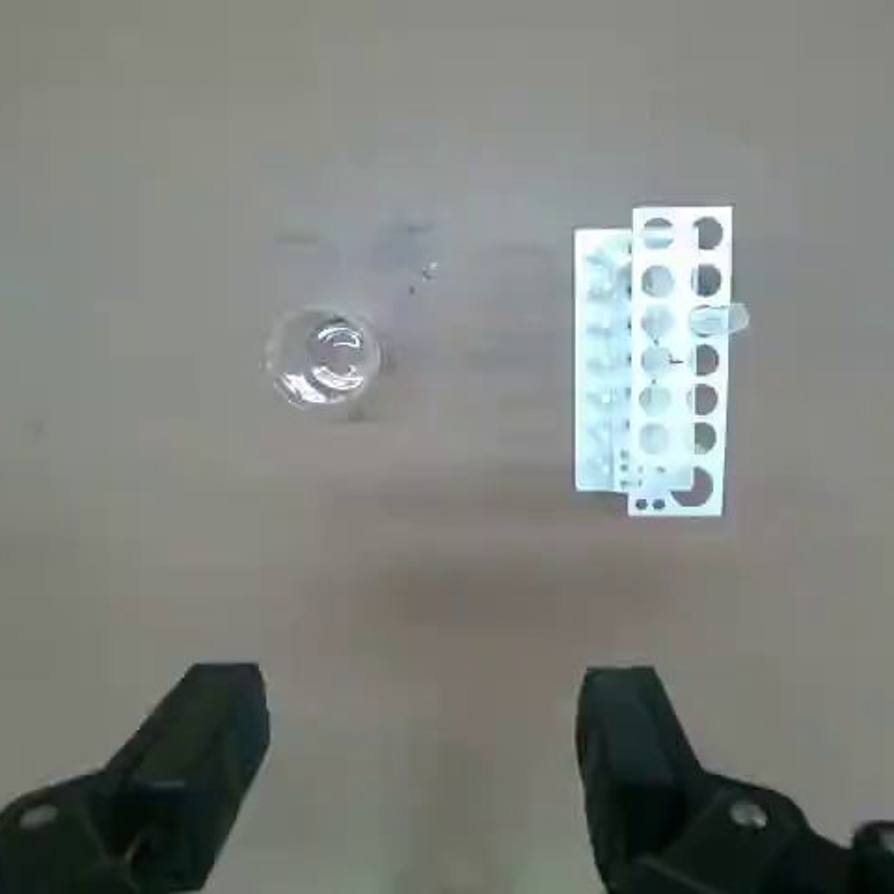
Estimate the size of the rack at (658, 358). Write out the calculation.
Actual span ≈ 22.0 cm
Edges: (653, 207), (653, 514)
Apparent span = 514 - 207 = 307 px
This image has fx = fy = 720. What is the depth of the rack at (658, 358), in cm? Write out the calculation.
Depth = focal length * actual span / apparent span = 720 * 22.0 / 307 = 51.6 cm
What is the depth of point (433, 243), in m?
0.598
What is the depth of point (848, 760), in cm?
66.3
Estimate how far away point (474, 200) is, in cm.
59.2
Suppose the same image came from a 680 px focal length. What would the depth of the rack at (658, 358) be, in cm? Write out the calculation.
Depth = focal length * actual span / apparent span = 680 * 22.0 / 307 = 48.7 cm
